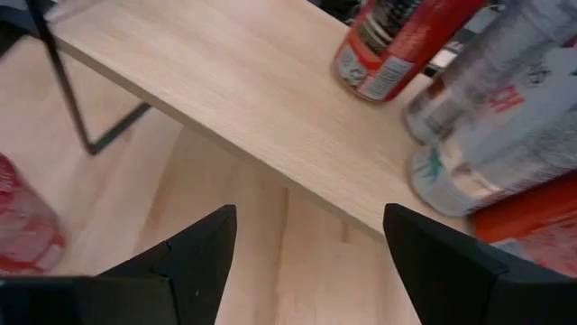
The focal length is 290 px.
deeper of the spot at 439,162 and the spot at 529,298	the spot at 439,162
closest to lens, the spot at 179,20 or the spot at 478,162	the spot at 478,162
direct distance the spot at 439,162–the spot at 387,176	36 millimeters
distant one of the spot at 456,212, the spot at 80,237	the spot at 80,237
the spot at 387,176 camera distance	213 millimeters
